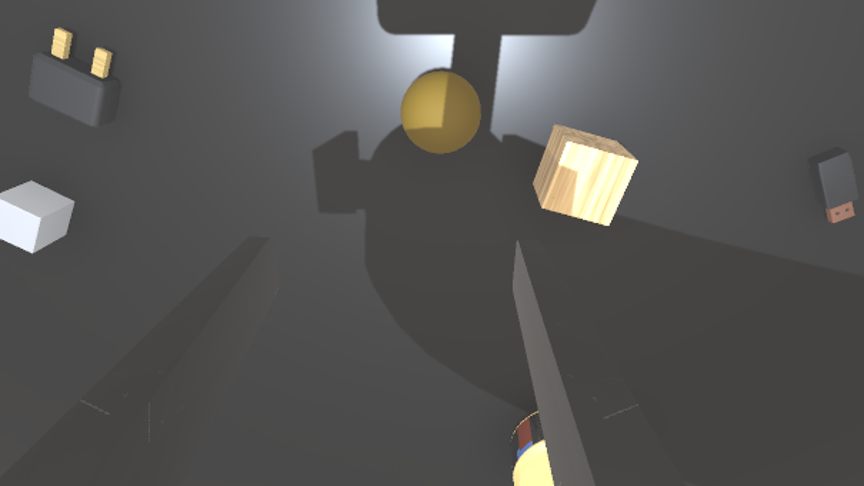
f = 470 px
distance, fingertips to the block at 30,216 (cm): 27.7
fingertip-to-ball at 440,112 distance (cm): 11.8
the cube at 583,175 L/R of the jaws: right
